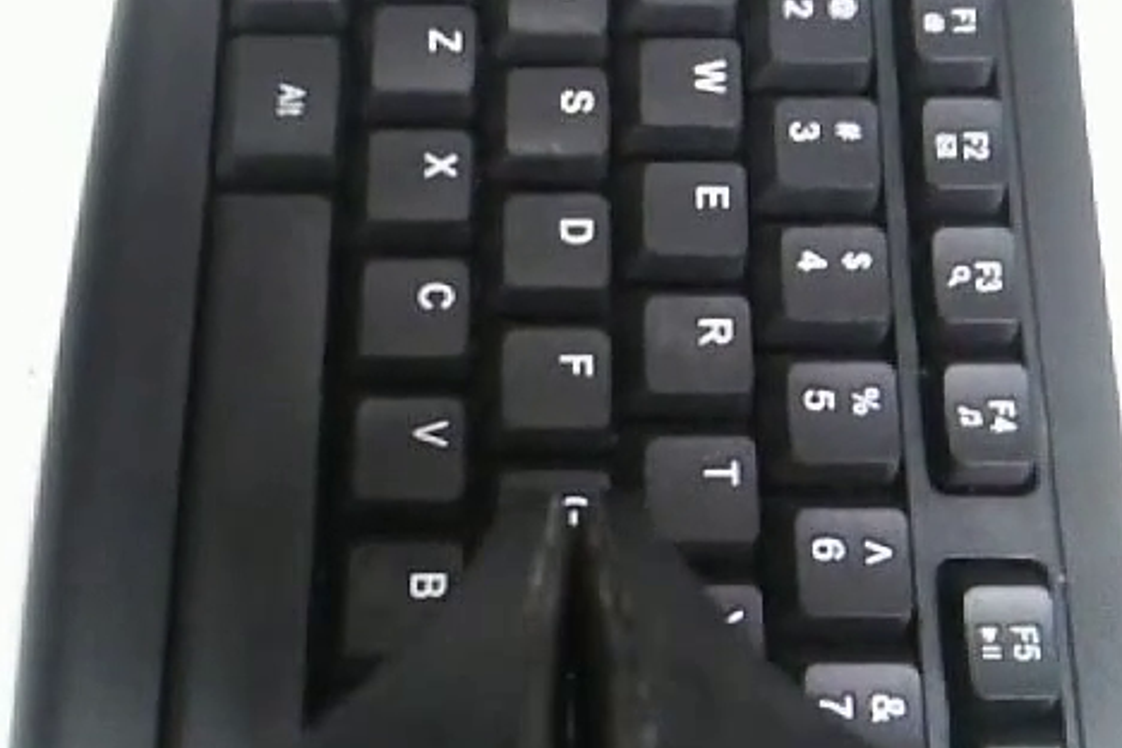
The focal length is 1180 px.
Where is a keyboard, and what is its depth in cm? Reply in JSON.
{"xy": [578, 137], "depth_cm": 16.4}
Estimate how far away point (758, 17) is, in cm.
17.0
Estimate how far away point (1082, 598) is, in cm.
15.2
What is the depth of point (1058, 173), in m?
0.167
